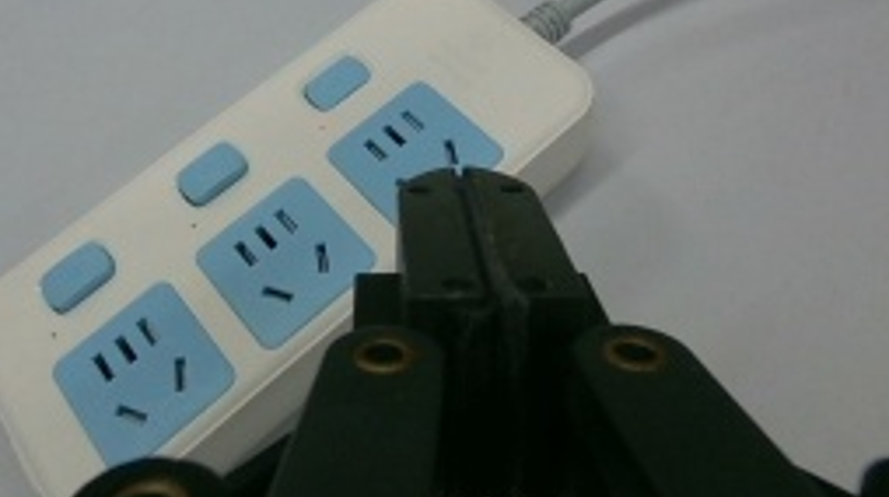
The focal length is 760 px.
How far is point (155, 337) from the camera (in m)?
0.181
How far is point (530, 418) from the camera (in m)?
0.080
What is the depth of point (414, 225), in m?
0.102
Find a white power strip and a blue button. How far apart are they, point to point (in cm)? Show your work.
White power strip: pixel (148, 337), depth ≈ 18.1 cm
Blue button: pixel (82, 274), depth ≈ 19.0 cm
Offset across the image ≈ 2.4 cm
Depth offset = 19.0 − 18.1 = 0.9 cm
Distance = √(offset across the image² + depth offset²) = √(2.4² + 0.9²) = 2.6 cm
